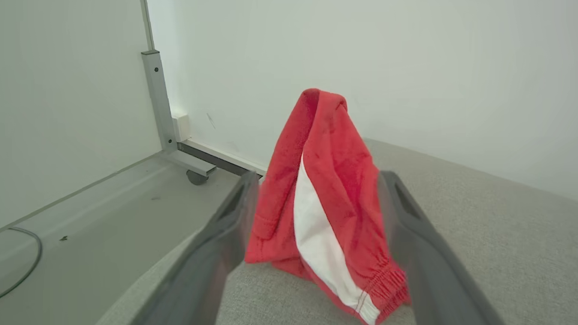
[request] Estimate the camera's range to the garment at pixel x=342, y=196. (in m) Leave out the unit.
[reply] 0.216
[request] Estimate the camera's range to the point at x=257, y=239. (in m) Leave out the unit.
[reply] 0.263
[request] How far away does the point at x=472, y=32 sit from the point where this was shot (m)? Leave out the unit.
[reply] 0.497
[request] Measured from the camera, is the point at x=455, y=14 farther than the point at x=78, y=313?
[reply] nope
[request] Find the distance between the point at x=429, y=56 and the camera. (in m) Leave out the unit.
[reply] 0.549
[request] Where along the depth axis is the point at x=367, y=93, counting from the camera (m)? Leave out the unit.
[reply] 0.640
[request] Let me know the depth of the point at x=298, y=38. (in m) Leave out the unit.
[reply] 0.679
